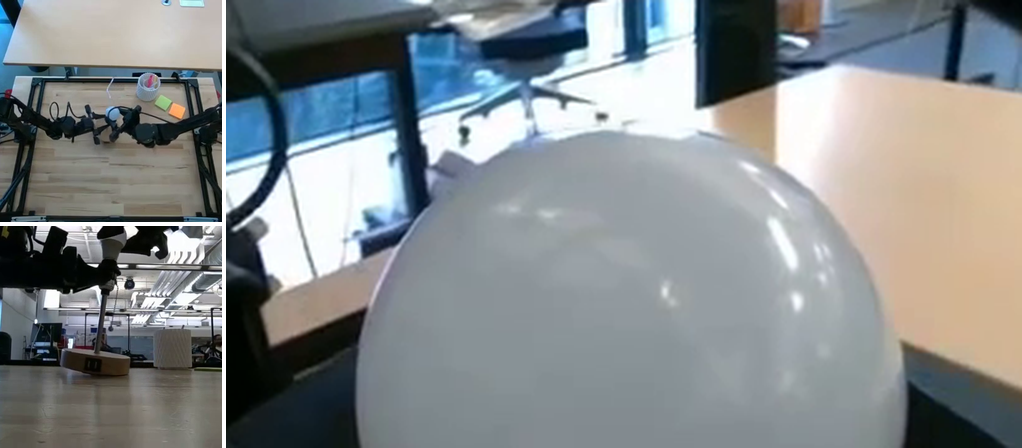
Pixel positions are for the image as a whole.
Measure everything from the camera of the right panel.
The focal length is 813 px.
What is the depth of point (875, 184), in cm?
81.7
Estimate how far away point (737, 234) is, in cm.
7.0
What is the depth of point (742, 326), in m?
0.067
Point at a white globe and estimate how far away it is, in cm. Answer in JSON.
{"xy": [627, 392], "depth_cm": 6.4}
